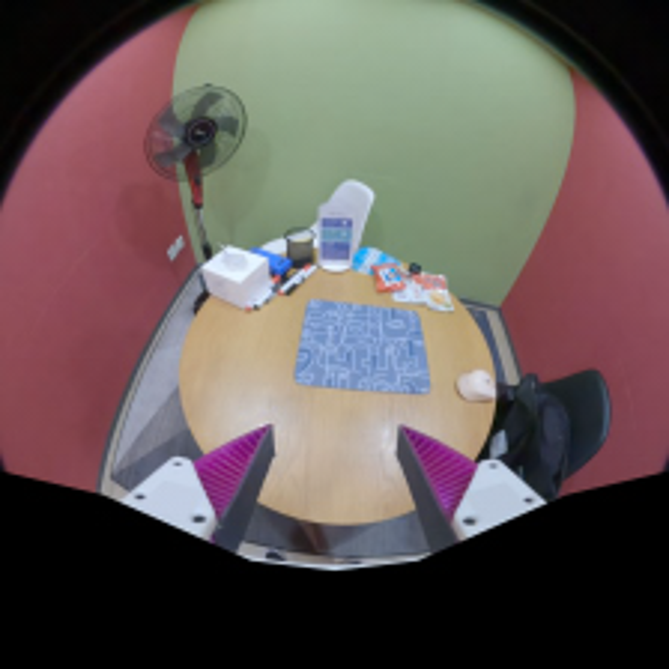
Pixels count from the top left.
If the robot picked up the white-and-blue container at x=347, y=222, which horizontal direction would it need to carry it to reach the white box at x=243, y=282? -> left
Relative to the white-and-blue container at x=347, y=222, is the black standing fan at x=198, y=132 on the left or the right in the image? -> left
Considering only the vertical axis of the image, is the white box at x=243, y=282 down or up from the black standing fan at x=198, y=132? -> down
